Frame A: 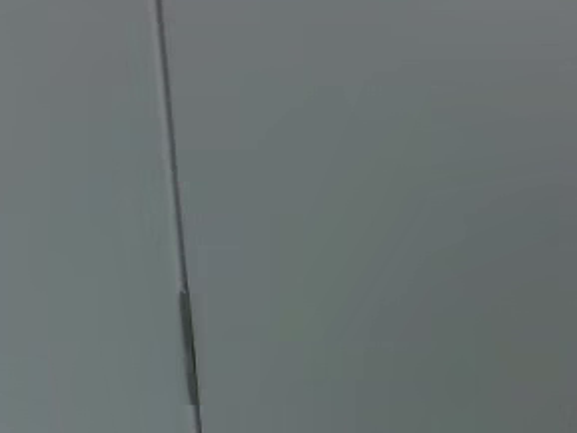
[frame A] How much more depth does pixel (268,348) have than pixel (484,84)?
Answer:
7.5cm more distance.
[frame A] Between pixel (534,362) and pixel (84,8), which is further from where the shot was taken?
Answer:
Pixel (84,8) is deeper.
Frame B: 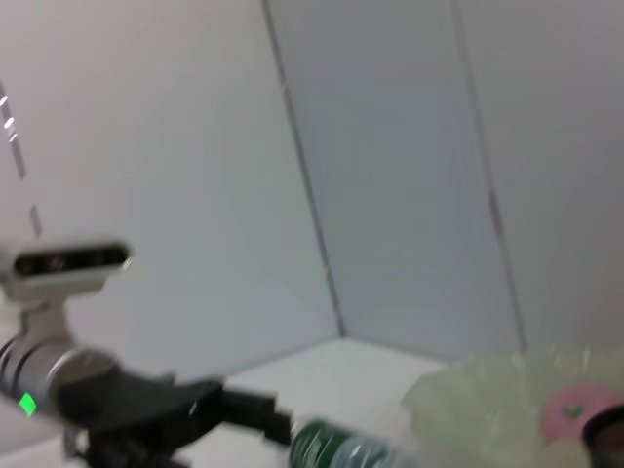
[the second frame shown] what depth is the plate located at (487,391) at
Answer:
Maybe 55.6cm.
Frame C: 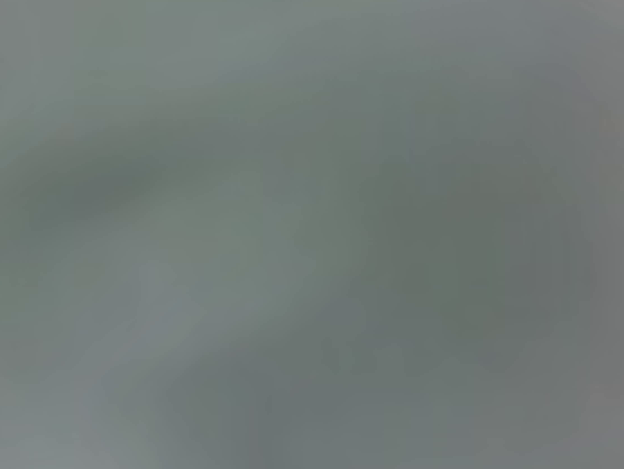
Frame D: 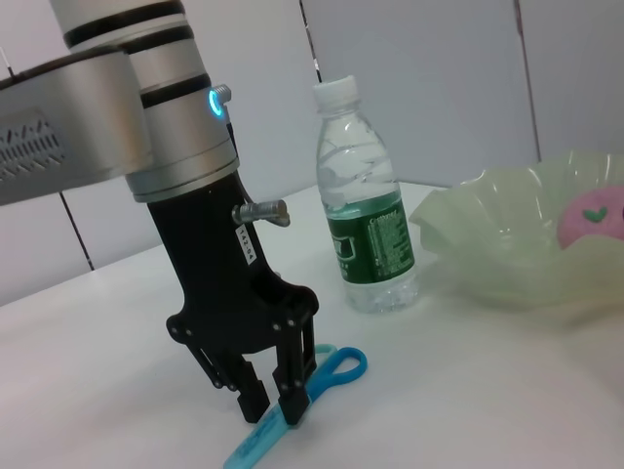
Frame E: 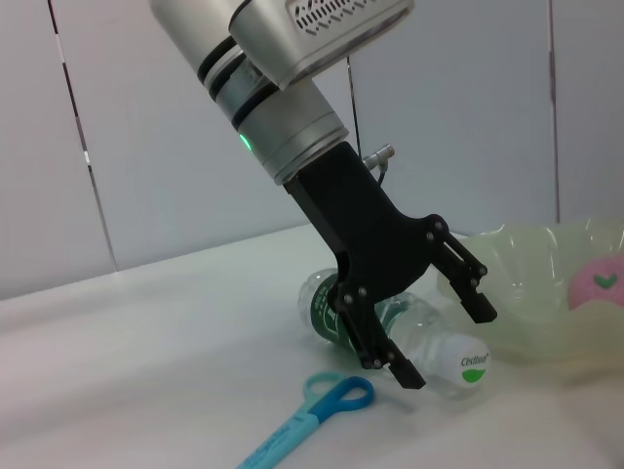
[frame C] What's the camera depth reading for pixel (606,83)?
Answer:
About 18.0cm from the camera.
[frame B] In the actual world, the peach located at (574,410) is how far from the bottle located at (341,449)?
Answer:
Best guess: 18.1cm.
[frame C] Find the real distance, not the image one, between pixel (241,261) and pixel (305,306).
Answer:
Best guess: 1.1cm.
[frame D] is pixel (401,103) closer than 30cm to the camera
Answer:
nope
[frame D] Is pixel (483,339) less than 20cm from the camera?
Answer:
nope
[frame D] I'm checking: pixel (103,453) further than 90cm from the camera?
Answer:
nope
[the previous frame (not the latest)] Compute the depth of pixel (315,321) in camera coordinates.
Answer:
Estimated at 47.5cm.
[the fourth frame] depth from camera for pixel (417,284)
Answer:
46.4cm from the camera.
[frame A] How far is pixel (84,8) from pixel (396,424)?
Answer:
Estimated: 21.8cm.
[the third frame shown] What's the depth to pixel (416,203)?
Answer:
18.2cm from the camera.
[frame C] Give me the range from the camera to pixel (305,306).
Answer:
That's 18.3cm.
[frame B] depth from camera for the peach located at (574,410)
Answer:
The depth is 45.6cm.
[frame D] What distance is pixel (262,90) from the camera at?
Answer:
It's 85.8cm away.
